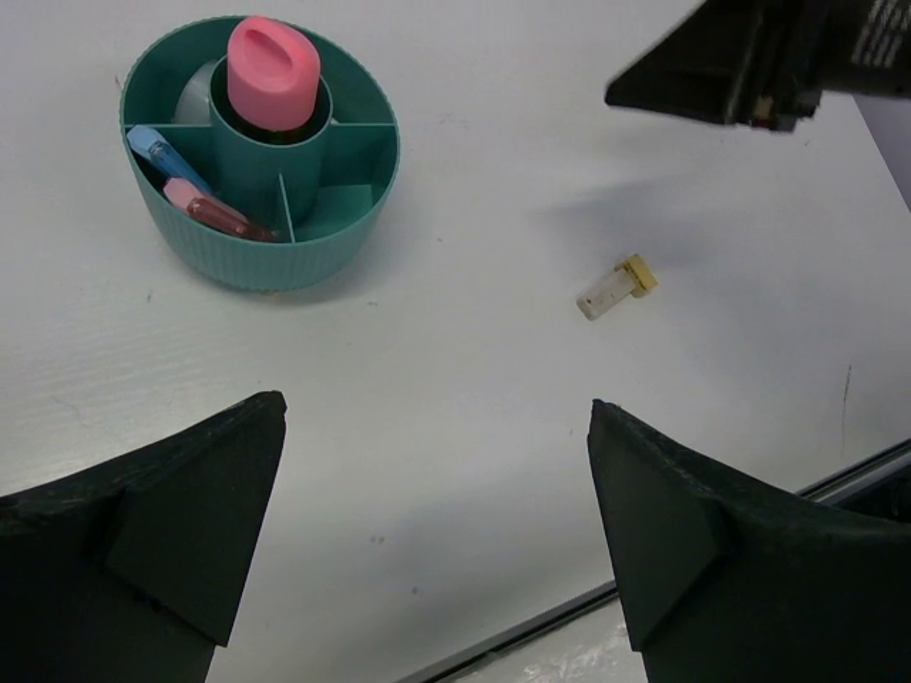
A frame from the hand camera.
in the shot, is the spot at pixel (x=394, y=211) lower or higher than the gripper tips higher
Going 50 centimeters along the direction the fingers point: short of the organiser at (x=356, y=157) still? no
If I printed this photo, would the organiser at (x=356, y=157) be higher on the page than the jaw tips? yes
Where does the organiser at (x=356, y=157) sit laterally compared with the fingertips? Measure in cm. left by 5.9 centimeters
